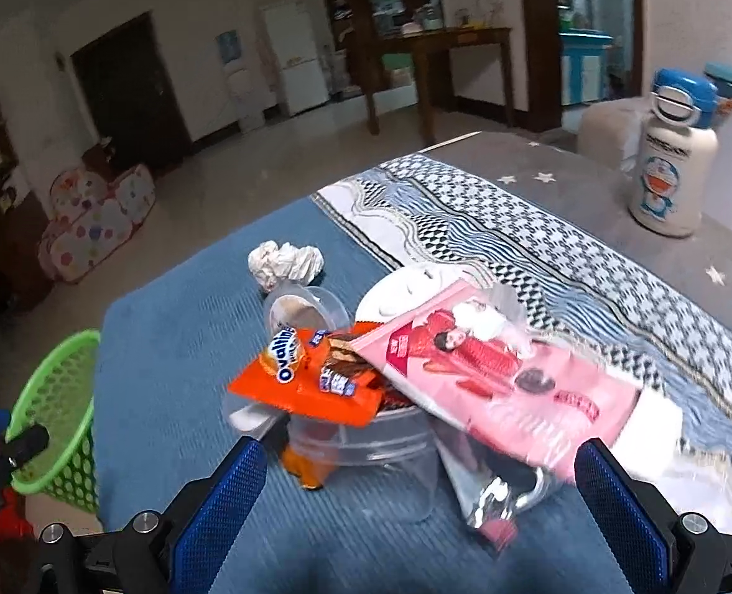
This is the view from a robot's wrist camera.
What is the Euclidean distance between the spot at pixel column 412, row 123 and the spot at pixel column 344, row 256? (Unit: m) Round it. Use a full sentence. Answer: In the real scene, the spot at pixel column 412, row 123 and the spot at pixel column 344, row 256 are separated by 2.8 m, point to point.
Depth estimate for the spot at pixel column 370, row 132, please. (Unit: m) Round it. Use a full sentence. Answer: The distance from the camera to the spot at pixel column 370, row 132 comes out to 2.8 m.
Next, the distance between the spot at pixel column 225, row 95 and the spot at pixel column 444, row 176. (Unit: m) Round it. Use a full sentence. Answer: distance from the spot at pixel column 225, row 95 to the spot at pixel column 444, row 176 is roughly 4.5 m
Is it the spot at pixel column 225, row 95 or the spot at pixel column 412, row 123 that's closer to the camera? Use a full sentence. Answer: Depth-wise, of the spot at pixel column 225, row 95 and the spot at pixel column 412, row 123, the nearer is the spot at pixel column 412, row 123.
